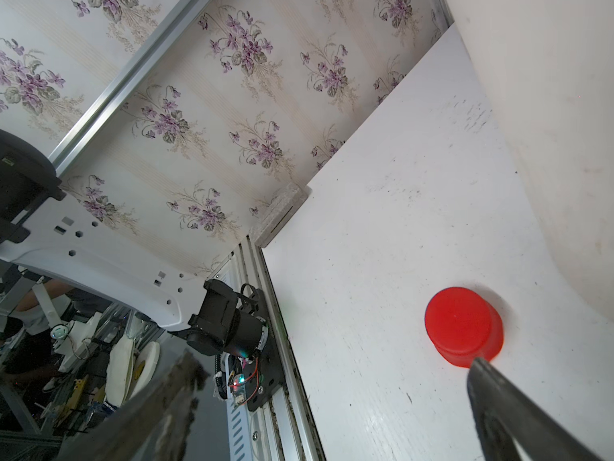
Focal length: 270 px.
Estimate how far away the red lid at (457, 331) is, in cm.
25.1
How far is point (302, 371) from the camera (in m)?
0.389
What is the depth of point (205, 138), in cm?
60.4
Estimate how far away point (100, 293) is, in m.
0.323
